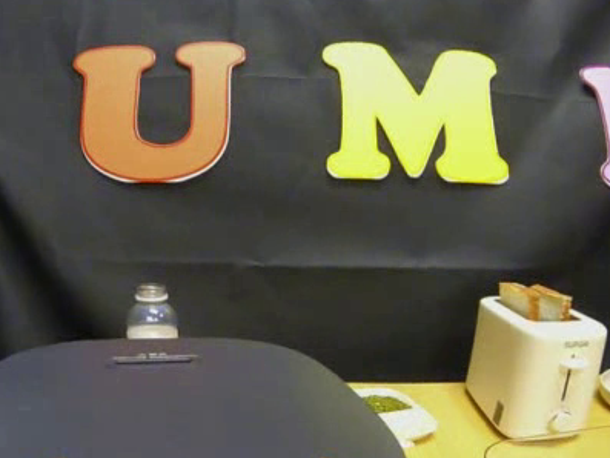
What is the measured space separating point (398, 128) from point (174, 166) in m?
0.389

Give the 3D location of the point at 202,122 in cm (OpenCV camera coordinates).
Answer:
(-16.7, -20.7, 79.8)

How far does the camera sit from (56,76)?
0.775m

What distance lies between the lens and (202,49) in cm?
80.0

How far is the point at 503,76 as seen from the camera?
83.8 centimetres

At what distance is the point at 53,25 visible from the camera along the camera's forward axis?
77.4cm

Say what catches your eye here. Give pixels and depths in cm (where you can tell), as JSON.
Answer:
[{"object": "bottle", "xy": [151, 309], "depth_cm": 52.4}, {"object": "small dish", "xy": [401, 421]}, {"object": "dark rice cooker", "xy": [160, 434], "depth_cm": 17.3}, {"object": "white toaster", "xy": [535, 365], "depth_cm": 48.2}]

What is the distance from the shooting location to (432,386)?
0.683 metres

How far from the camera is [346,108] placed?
820 millimetres

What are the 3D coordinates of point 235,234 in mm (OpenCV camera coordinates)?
(-113, 10, 799)

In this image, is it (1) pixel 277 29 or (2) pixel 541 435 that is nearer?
(2) pixel 541 435

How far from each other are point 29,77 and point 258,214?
518mm

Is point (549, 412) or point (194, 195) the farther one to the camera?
point (194, 195)

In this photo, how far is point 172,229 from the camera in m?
0.788

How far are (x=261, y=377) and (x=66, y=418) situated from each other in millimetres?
102

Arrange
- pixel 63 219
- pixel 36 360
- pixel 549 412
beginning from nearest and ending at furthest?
1. pixel 36 360
2. pixel 549 412
3. pixel 63 219

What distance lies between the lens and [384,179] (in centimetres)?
82.2

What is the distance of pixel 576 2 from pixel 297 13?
0.615 m
